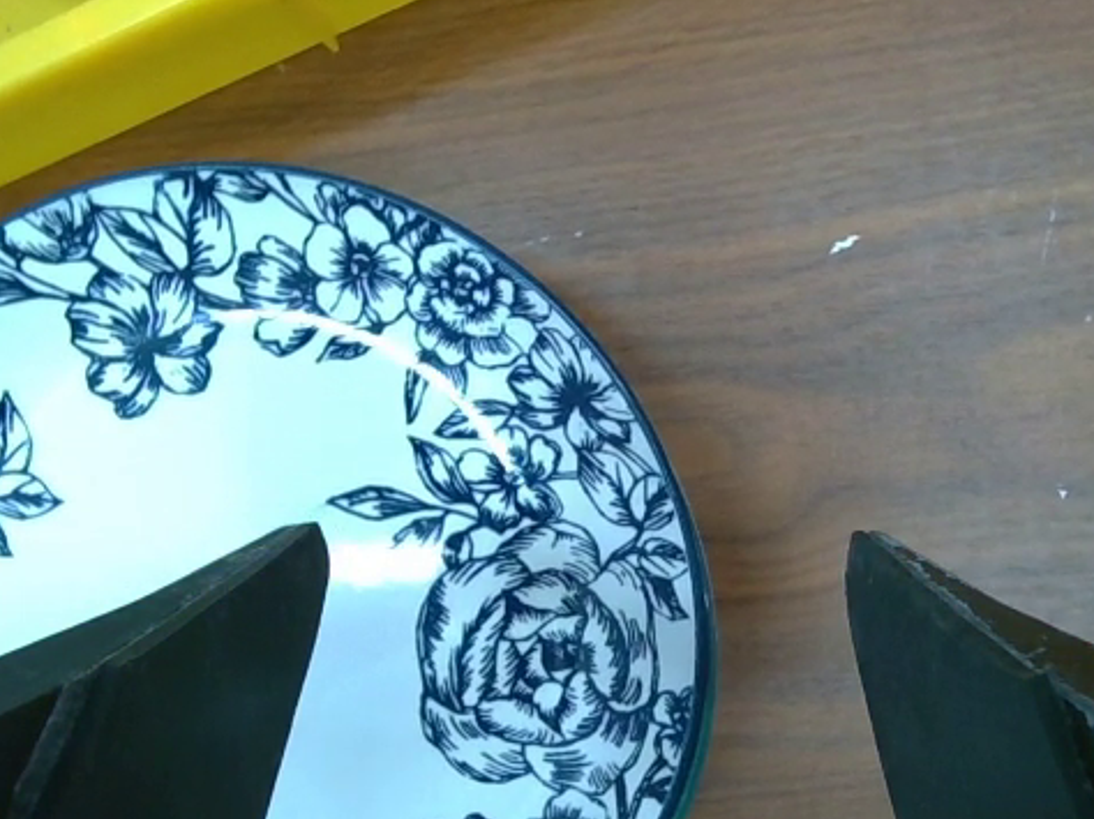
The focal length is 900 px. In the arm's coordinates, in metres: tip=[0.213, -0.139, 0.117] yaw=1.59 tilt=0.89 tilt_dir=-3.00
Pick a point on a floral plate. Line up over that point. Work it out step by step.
Floral plate: at (183, 361)
Where the gripper would land: (627, 525)
Offset right in the picture ≈ -0.108 m
Offset up in the picture ≈ 0.038 m
Picture right, in the arm's axes = (cos(yaw), sin(yaw)) = (cos(1.59), sin(1.59)) = (-0.019, 1.000)
Picture up, in the arm's axes = (-sin(yaw), cos(yaw)) = (-1.000, -0.019)
Move = offset right * picture right + offset up * picture up = -0.108 * (-0.019, 1.000) + 0.038 * (-1.000, -0.019) = (-0.036, -0.109) m
Goal = tip + move = (0.213, -0.139) + (-0.036, -0.109) = (0.177, -0.248) m
Distance to move = sqrt((-0.036)^2 + (-0.109)^2) = 0.115 m
Lined up before moving (within 0.02 m)? 0.115 >= 0.02, so no
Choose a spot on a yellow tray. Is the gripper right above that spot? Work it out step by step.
Yellow tray: at (33, 42)
Where the gripper would land: (627, 525)
Offset right in the picture ≈ -0.137 m
Offset up in the picture ≈ 0.111 m
Picture right, in the arm's axes = (cos(yaw), sin(yaw)) = (cos(1.59), sin(1.59)) = (-0.019, 1.000)
Picture up, in the arm's axes = (-sin(yaw), cos(yaw)) = (-1.000, -0.019)
Move = offset right * picture right + offset up * picture up = -0.137 * (-0.019, 1.000) + 0.111 * (-1.000, -0.019) = (-0.108, -0.139) m
Goal = tip + move = (0.213, -0.139) + (-0.108, -0.139) = (0.105, -0.278) m
Distance to move = sqrt((-0.108)^2 + (-0.139)^2) = 0.176 m
Lined up (within 0.02 m)? 0.176 >= 0.02, so no
